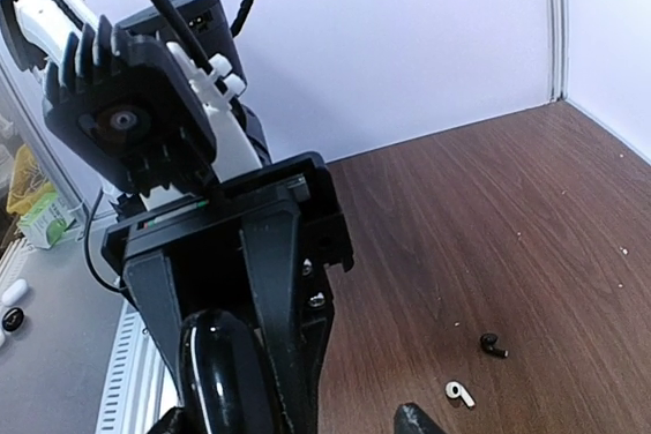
Query: With fingertips that can travel 49cm in a straight line, would the gripper fail to reach the white earbud at (455, 390)? Yes or no?
Result: no
Query: If the gripper moves 40cm forward, will its fingertips overshoot the black earbud at (487, 341)? Yes or no?
Result: yes
Query: In this view, is the black earbud at (487, 341) located to the right of the fingertips? Yes or no?
Result: yes
